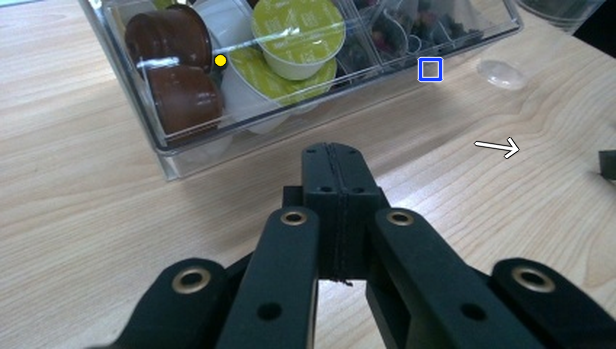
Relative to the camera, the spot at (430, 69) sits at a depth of 243 mm.
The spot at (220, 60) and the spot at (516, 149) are 248 mm apart.
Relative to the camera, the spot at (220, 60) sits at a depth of 197 mm.
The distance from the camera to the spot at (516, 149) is 266 mm.
